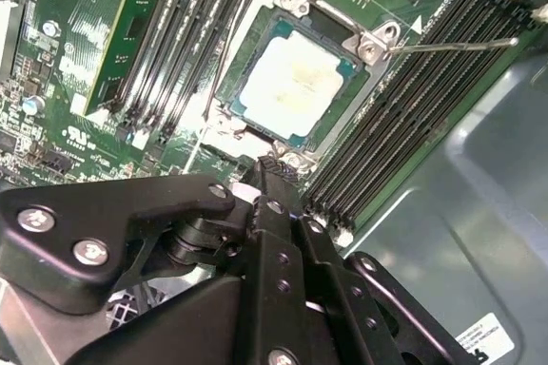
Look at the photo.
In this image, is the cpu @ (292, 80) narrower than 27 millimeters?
no
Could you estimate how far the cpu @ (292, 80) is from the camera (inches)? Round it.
The depth is 8 inches.
